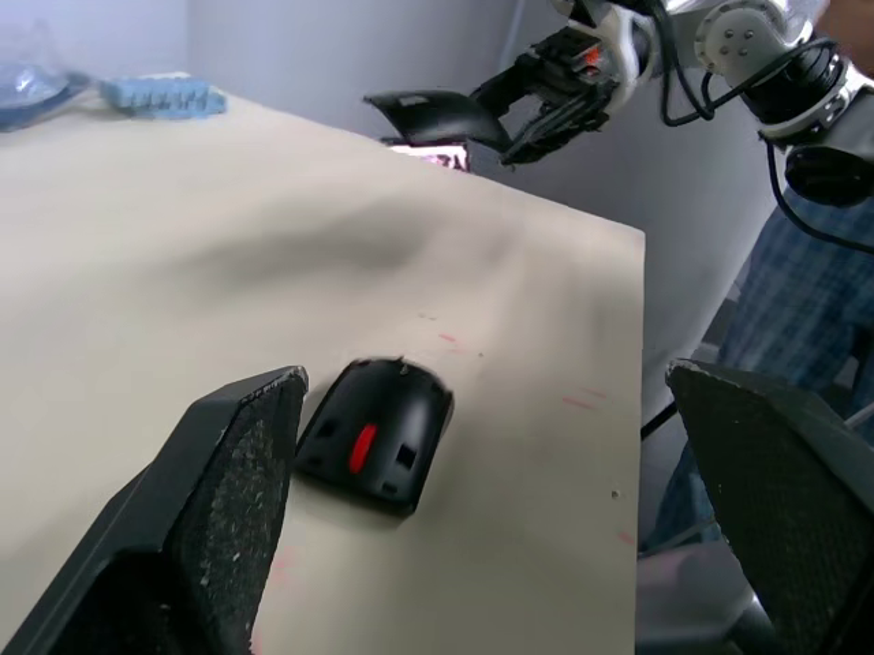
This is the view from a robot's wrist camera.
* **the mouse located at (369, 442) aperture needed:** 6 centimeters.
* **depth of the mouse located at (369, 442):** 23 centimeters.
